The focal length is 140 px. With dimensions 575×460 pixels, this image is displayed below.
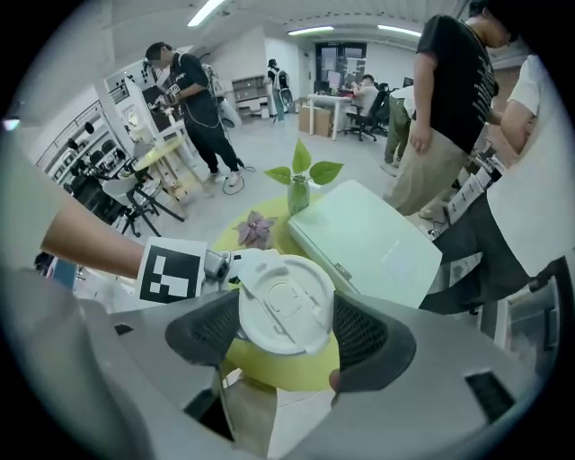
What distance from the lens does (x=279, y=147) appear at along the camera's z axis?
2129mm

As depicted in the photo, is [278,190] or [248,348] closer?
[248,348]

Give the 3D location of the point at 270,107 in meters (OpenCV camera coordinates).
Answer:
(-0.482, -3.354, 3.099)

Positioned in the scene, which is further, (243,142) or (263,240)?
(243,142)

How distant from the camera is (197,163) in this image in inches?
84.29

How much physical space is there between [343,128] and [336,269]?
126.08 inches

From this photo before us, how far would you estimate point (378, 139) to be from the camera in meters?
2.327

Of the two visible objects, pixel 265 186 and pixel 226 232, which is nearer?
pixel 226 232

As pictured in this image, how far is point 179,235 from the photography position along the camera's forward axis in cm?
124.3

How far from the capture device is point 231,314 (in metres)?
0.078

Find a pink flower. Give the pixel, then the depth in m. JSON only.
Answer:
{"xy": [256, 228], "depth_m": 0.299}

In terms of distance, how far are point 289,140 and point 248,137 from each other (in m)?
0.956

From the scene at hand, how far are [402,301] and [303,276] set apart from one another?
0.834 feet

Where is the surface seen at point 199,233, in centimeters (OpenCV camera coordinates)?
(-91.8, 7.8, 125.1)

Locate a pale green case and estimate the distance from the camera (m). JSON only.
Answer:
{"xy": [368, 237], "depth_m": 0.278}

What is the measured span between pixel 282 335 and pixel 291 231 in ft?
0.813

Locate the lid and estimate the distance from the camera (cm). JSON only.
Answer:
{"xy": [288, 301], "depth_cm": 9.0}

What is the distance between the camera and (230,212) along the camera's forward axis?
4.501 ft

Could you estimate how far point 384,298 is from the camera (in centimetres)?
20.4

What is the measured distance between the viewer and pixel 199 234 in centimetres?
124.4
